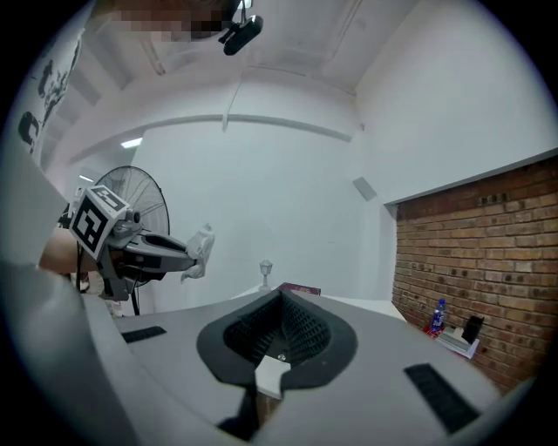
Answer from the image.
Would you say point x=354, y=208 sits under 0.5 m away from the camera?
Nope
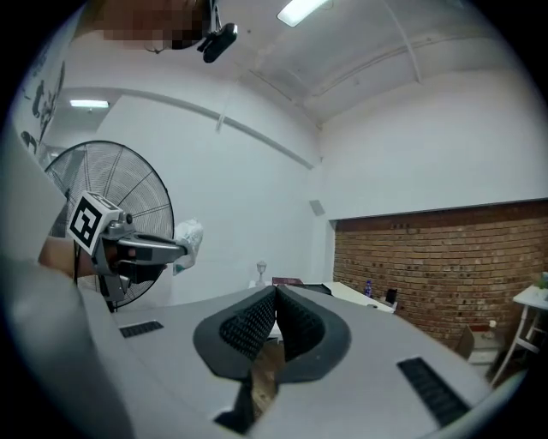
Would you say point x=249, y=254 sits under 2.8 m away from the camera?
Yep
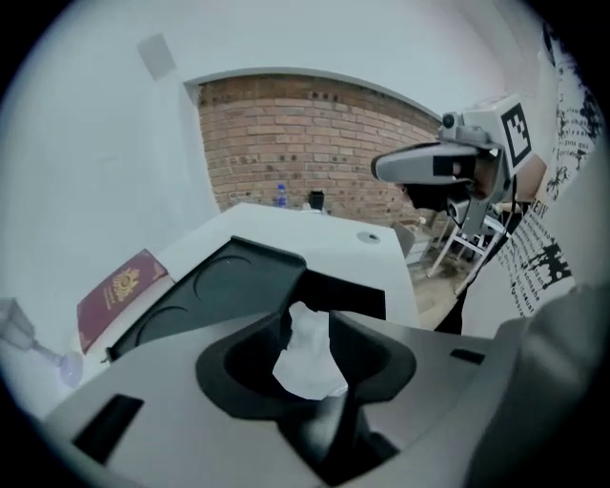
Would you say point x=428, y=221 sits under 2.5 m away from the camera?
Yep
